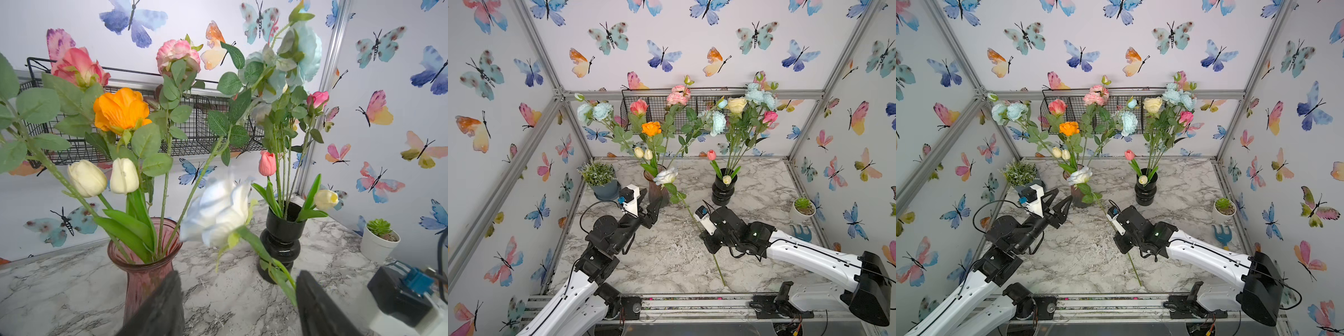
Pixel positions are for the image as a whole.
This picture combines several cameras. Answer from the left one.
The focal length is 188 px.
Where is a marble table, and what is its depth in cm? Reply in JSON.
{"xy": [50, 287], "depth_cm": 40.1}
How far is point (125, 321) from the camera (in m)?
0.292
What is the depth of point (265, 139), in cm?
51.6
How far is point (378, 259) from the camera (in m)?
0.583
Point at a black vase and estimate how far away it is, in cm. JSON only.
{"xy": [280, 241], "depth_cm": 44.9}
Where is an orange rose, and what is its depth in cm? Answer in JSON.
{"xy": [119, 109], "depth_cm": 26.6}
